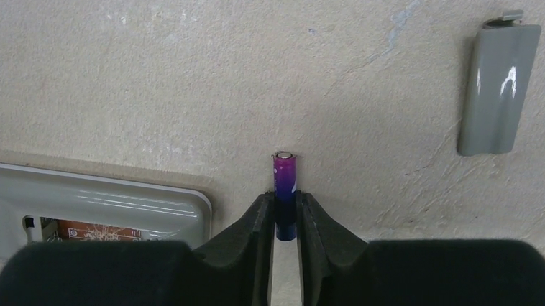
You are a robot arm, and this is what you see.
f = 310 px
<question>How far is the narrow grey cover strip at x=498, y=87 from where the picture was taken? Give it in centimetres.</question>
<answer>Looks like 13 centimetres.</answer>
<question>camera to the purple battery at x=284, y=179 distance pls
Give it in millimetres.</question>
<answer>Roughly 140 millimetres from the viewpoint.</answer>
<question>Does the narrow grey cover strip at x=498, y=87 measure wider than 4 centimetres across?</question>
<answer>nope</answer>
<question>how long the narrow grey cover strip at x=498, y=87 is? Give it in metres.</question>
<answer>Around 0.06 metres, longest side.</answer>
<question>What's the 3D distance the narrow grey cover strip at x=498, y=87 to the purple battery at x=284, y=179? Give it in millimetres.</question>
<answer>Around 98 millimetres.</answer>
